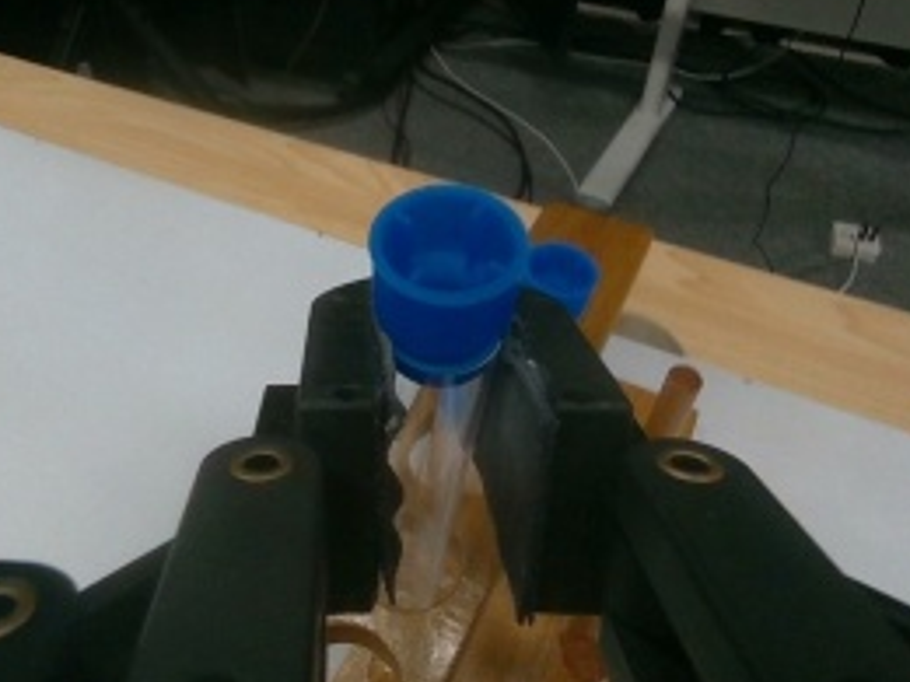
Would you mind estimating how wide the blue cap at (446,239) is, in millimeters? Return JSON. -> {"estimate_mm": 13}
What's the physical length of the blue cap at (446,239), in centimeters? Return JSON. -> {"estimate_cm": 2}
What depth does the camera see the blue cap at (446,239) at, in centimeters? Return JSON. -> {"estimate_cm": 7}
